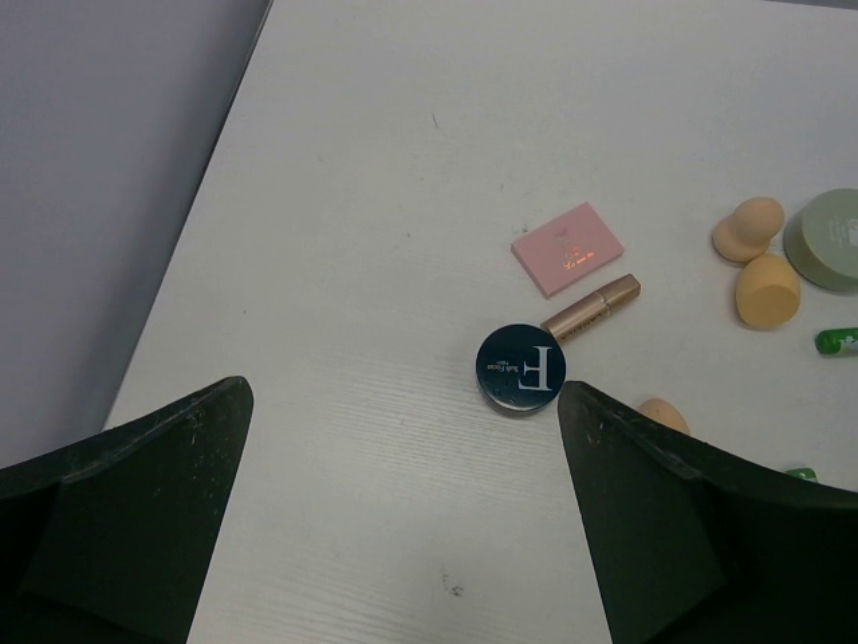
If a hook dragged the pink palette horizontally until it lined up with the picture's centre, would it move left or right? Left.
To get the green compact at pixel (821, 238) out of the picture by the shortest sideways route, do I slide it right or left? Right.
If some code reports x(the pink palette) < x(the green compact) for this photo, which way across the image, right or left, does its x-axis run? Right.
